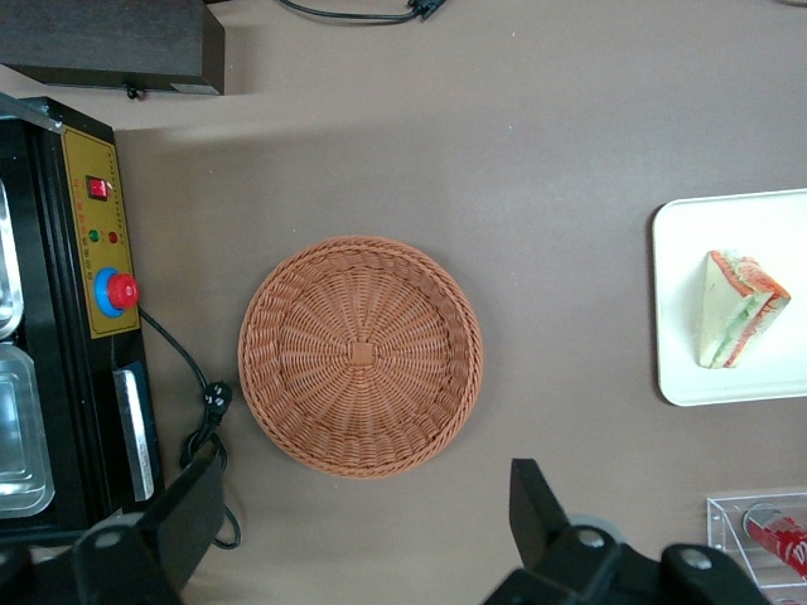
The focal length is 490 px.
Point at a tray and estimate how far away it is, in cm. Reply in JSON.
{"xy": [675, 304], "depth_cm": 62.5}
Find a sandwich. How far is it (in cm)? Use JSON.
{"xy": [738, 306], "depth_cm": 54.4}
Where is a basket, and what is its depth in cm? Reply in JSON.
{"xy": [362, 357], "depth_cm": 62.1}
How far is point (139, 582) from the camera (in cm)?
8.6
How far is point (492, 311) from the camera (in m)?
0.631
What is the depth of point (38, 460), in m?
0.529
